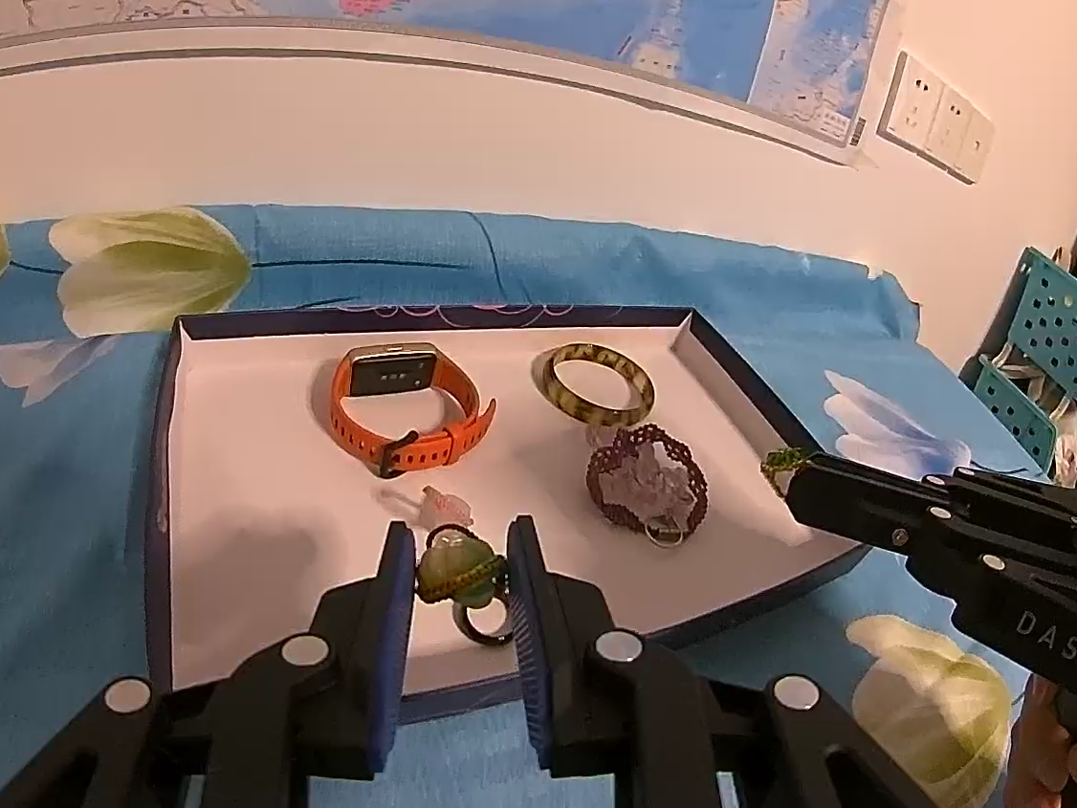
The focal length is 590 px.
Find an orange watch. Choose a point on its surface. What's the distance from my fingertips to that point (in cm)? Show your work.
Where the fingertips would meet: at (455, 540), depth ≈ 13.1 cm
Orange watch: at (380, 368), depth ≈ 26.5 cm
Forward = object depth - fingertip depth = 26.5 - 13.1 = 13.4 cm
Right of the fingertips ≈ -3.4 cm
Down from the fingertips ≈ -4.3 cm
Distance = √(forward² + right² + down²) = √(13.4² + (-3.4)² + (-4.3)²) = 14.5 cm
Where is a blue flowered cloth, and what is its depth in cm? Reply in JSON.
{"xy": [2, 549], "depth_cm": 16.5}
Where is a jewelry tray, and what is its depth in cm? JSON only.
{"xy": [262, 514], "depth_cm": 21.1}
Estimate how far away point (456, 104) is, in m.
0.320
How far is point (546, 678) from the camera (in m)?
0.075
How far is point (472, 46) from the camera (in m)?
0.298
